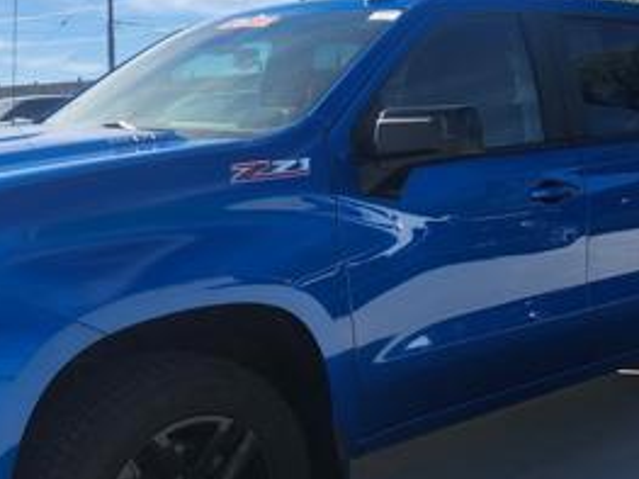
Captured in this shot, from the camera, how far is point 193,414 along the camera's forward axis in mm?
2934

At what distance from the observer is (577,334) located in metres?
4.09

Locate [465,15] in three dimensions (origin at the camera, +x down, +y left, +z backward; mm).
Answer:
(-820, -539, -3878)

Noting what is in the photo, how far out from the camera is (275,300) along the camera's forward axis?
3.07 m

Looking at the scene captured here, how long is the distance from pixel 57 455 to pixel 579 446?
2889 mm

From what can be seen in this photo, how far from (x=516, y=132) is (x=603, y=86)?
2.23 feet

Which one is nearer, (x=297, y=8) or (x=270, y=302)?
(x=270, y=302)

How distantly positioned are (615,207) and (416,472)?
1.46 m

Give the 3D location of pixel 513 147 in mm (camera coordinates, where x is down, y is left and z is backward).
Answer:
(-339, -716, -3840)

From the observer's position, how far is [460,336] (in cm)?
363

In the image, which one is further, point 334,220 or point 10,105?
point 10,105

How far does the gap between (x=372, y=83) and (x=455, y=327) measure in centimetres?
87

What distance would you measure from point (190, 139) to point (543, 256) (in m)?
1.40

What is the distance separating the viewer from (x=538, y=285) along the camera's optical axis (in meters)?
3.86

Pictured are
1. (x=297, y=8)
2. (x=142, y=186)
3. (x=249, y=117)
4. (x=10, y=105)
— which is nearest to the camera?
(x=142, y=186)

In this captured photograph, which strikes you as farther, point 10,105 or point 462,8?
point 10,105

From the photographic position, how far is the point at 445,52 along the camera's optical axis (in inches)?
149

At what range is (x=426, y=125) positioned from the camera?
321 centimetres

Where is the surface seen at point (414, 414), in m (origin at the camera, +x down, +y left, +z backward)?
(0.61, -0.33, -3.62)

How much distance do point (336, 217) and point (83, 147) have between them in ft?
2.51

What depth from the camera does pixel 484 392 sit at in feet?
12.6

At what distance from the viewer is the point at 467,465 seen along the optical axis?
4.66m

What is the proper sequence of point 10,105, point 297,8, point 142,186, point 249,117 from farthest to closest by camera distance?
point 10,105
point 297,8
point 249,117
point 142,186
